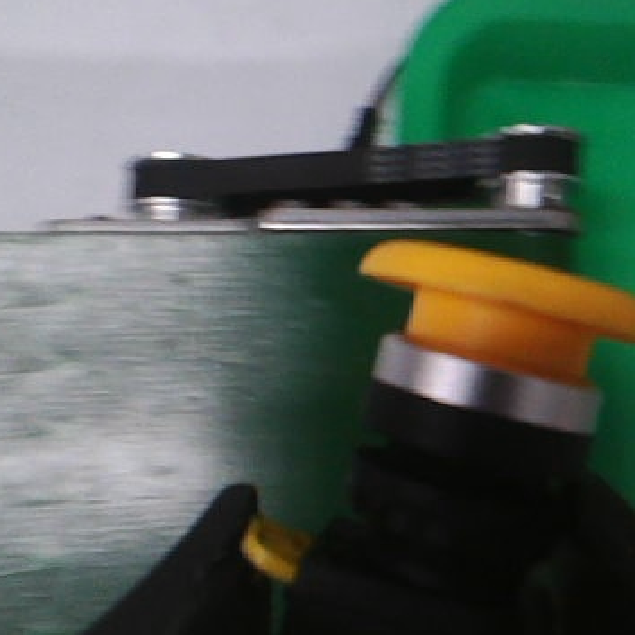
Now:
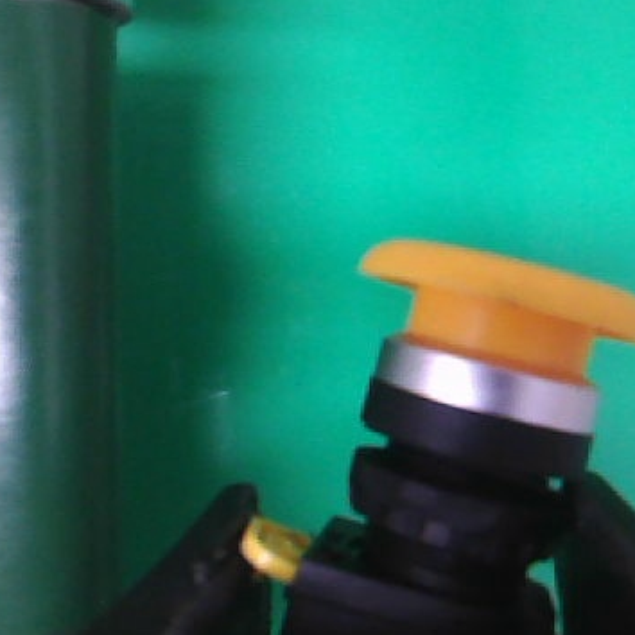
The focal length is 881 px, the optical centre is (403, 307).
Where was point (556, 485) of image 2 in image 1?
on the gripper
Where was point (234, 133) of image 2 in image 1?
hidden
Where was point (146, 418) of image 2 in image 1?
hidden
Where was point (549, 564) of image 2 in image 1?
on the gripper
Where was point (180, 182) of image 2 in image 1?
hidden
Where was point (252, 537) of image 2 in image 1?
on the gripper
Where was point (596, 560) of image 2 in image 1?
on the gripper
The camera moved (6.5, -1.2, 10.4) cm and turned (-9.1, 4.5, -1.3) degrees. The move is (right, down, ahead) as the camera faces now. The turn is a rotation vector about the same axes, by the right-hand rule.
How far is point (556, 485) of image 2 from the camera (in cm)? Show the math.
In image 1: it moves with the camera, so can't triangulate
Depth ≈ 10.5 cm
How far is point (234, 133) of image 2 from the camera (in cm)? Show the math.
In image 1: hidden, so can't triangulate
Depth ≈ 19.1 cm
